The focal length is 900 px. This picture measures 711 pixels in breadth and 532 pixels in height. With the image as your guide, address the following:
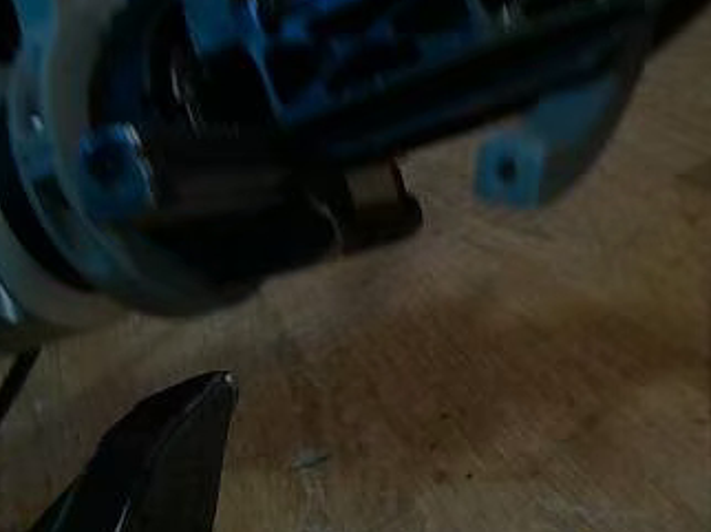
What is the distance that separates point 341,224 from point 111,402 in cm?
20.0

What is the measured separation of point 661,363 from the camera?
0.869 ft

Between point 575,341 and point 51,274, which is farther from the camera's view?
point 575,341

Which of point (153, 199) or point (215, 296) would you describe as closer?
point (153, 199)

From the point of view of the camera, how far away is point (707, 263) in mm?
296

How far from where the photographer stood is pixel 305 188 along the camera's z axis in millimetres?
145

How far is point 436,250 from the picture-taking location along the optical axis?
0.352 meters

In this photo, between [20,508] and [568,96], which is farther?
[20,508]

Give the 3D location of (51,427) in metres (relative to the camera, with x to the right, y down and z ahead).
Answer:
(-0.105, 0.056, 0.321)

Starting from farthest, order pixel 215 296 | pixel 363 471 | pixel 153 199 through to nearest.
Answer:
pixel 363 471 → pixel 215 296 → pixel 153 199

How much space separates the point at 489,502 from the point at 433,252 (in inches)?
5.14

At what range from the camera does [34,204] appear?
0.519 ft

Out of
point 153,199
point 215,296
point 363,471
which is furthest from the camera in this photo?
point 363,471

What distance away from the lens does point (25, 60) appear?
0.486ft

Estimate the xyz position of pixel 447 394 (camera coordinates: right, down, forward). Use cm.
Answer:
(2.9, 4.1, 28.2)

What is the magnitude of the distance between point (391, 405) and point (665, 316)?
0.304 feet

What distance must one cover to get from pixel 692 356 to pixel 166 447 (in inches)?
8.32

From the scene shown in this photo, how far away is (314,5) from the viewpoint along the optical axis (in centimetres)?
12.6

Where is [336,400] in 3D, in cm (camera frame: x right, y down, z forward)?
(-0.6, 4.4, 29.4)

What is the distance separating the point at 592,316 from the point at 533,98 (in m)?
0.182

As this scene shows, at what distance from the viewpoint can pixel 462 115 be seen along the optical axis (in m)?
0.127

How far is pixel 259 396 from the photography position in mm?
307
